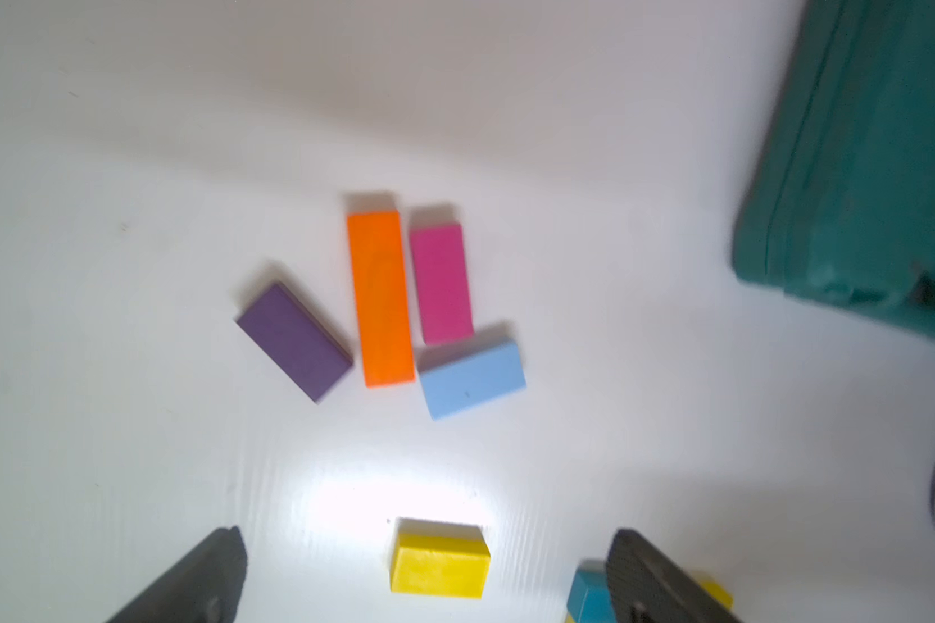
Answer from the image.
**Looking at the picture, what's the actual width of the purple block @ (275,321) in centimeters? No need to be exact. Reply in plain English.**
The purple block @ (275,321): about 3 centimetres.

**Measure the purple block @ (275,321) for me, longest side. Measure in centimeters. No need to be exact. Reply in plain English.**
It comes to about 6 centimetres.

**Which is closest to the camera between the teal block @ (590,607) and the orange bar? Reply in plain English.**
That would be the orange bar.

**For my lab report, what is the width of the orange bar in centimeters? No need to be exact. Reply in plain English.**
3 centimetres wide.

